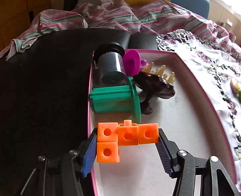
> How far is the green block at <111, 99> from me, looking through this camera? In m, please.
0.138 meters.
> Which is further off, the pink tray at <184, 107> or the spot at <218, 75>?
The spot at <218, 75>.
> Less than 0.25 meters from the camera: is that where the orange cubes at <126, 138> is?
Yes.
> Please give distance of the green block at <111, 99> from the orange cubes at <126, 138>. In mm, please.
54 millimeters.
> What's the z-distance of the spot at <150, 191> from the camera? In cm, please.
9.9 centimeters.
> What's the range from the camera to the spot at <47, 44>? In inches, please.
12.4 inches.
